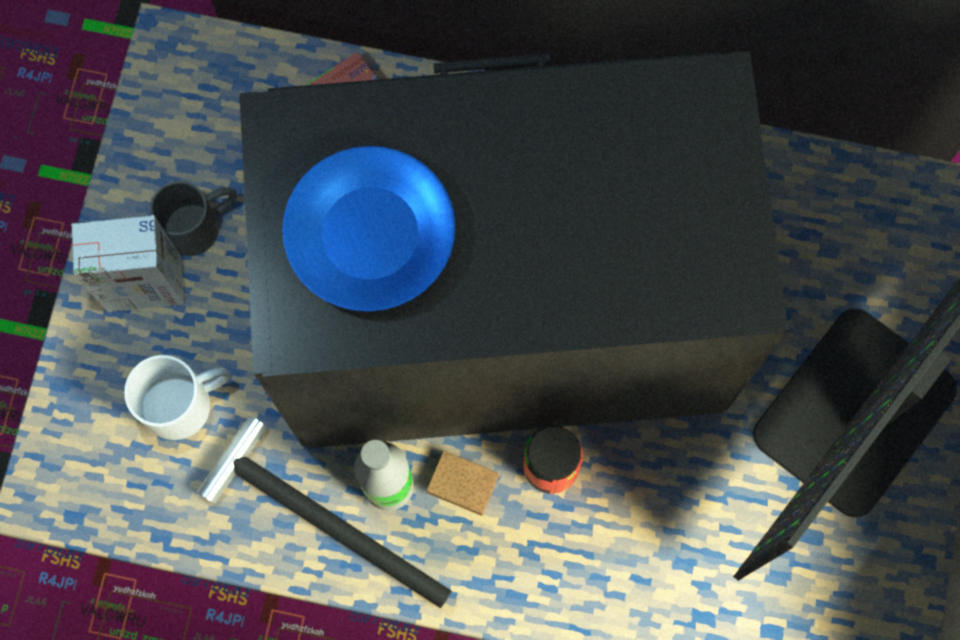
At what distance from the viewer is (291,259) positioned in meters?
1.555

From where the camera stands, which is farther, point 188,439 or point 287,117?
point 188,439

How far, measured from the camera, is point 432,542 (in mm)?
1913

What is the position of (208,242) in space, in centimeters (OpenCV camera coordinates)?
(-33.7, -9.6, 198.8)

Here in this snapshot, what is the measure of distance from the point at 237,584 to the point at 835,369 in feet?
2.513

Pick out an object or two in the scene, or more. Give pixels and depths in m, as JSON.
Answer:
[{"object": "box", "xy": [462, 483], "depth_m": 1.906}, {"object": "mug", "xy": [171, 396], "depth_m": 1.955}]

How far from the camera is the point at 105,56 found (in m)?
3.071

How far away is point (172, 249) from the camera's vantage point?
6.370ft

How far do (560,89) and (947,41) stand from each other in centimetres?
71.8

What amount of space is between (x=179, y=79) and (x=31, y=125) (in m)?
1.081

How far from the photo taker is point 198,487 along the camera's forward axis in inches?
76.04

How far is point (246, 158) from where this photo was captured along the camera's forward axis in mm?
1603

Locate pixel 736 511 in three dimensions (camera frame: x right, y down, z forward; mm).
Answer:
(307, 229, 1920)

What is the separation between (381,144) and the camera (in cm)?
160.7

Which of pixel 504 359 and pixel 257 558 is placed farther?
pixel 257 558

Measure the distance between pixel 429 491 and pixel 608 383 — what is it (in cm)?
30.3

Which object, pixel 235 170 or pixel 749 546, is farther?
pixel 235 170

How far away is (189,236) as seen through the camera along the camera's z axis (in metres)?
1.933
